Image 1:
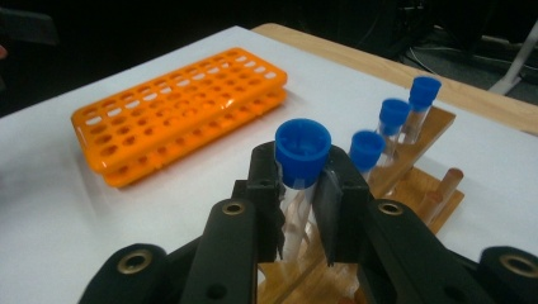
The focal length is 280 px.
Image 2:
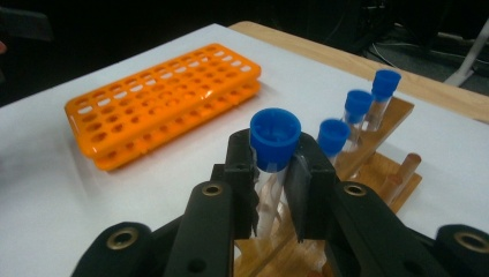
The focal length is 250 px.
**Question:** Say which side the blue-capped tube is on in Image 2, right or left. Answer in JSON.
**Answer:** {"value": "right"}

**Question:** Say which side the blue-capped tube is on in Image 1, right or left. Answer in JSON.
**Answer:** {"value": "right"}

